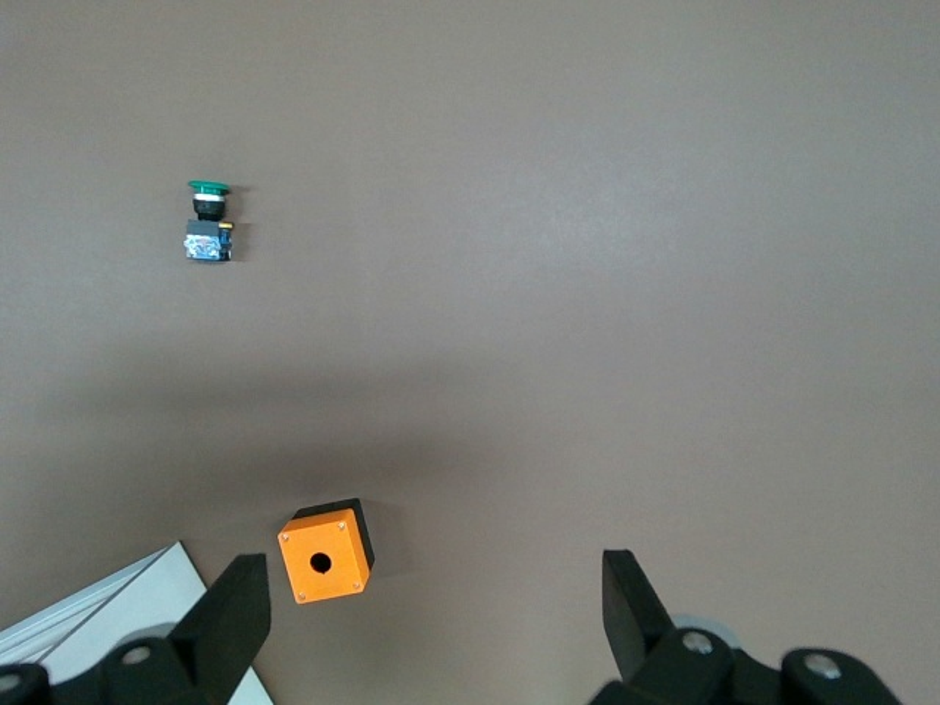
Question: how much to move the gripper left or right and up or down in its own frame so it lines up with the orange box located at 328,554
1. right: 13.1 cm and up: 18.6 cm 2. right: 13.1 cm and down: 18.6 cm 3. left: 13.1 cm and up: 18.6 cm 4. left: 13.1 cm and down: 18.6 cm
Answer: 4

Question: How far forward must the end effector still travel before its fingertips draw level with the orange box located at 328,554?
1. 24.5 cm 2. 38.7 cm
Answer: 2

